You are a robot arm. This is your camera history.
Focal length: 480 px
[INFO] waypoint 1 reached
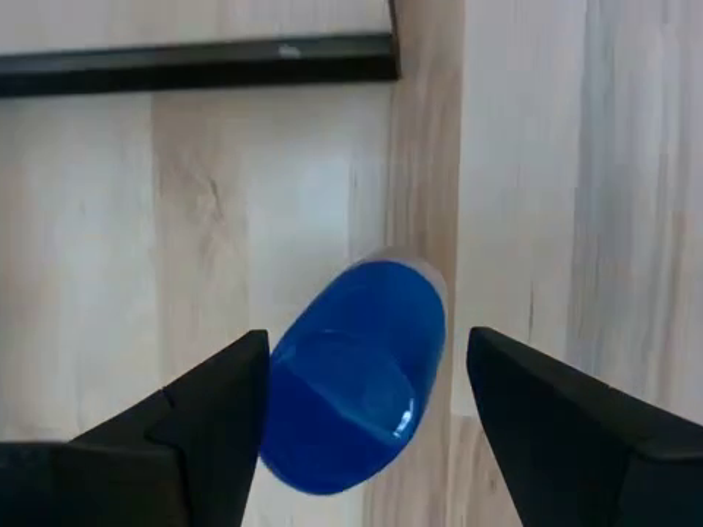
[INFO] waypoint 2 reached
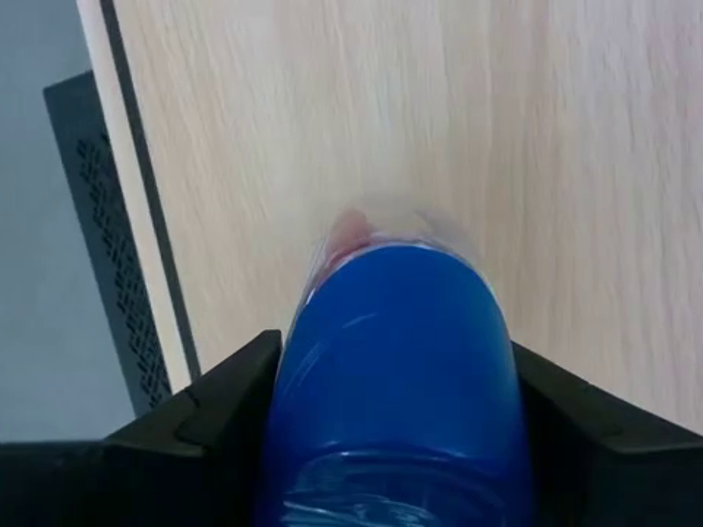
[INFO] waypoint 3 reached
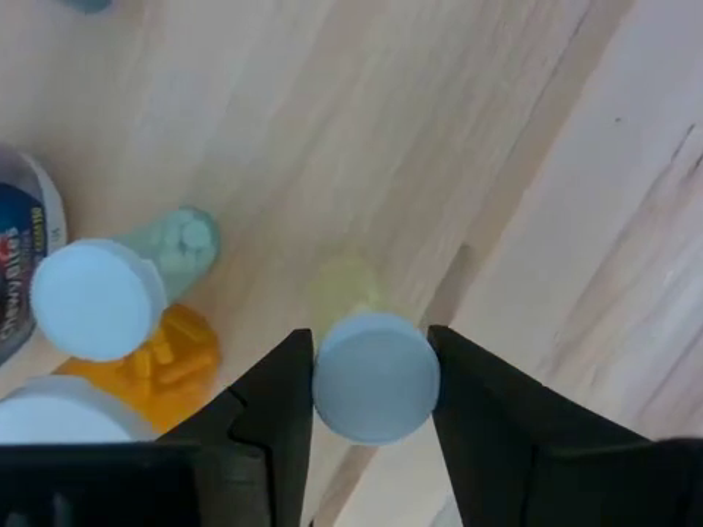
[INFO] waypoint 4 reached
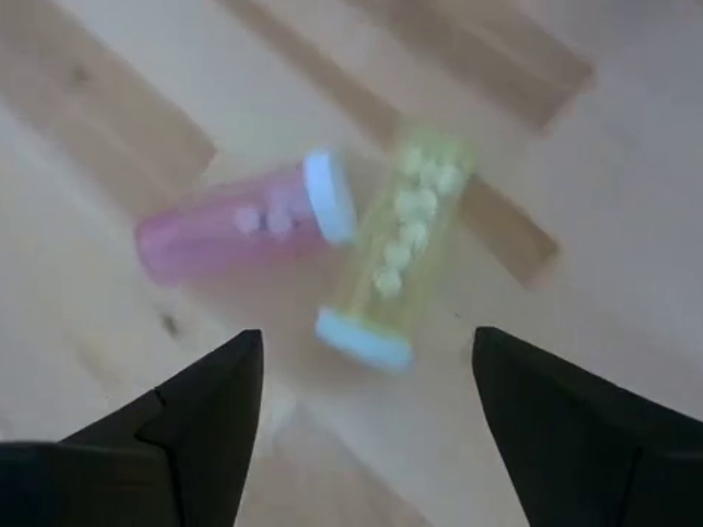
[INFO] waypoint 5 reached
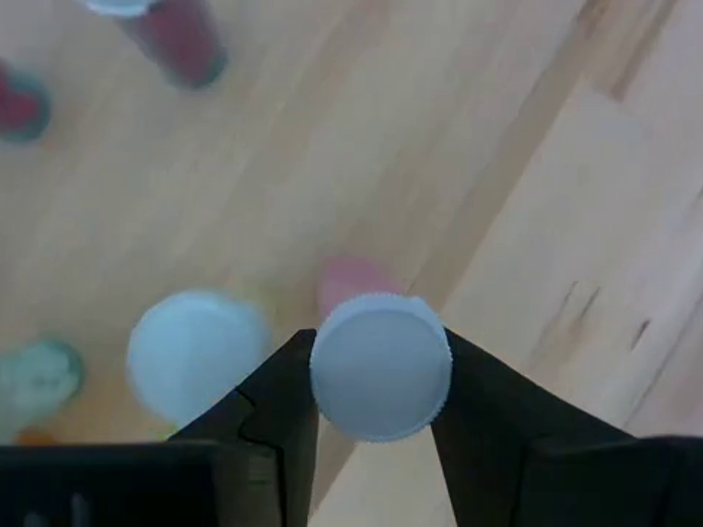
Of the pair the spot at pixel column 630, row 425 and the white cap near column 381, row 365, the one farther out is the spot at pixel column 630, row 425.
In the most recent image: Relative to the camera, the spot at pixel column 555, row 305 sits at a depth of 20.7 cm.
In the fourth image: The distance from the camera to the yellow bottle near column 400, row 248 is 14.2 cm.
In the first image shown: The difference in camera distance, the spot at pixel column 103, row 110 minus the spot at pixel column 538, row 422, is 12.5 cm.
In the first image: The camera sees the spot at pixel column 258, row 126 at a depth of 19.7 cm.
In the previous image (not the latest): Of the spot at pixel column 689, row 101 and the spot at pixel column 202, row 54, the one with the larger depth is the spot at pixel column 202, row 54.
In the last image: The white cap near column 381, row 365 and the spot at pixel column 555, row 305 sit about 14.8 cm from each other.
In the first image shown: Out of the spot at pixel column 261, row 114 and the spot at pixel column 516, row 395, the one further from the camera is the spot at pixel column 261, row 114.
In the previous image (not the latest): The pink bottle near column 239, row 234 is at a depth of 15.0 cm.
